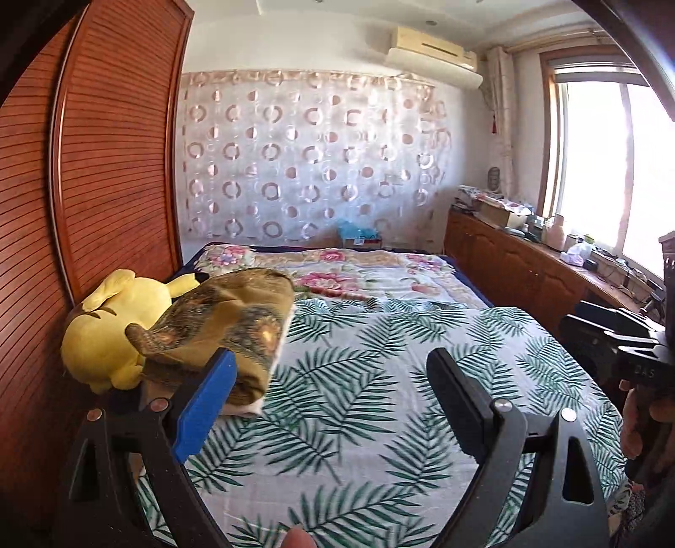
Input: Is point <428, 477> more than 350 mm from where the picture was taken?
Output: no
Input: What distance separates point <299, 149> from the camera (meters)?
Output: 1.780
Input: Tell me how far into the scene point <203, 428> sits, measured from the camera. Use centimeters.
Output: 7.4
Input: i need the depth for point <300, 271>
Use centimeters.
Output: 124.0
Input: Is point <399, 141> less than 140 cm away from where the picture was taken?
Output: no
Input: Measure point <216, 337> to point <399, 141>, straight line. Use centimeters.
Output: 206.9
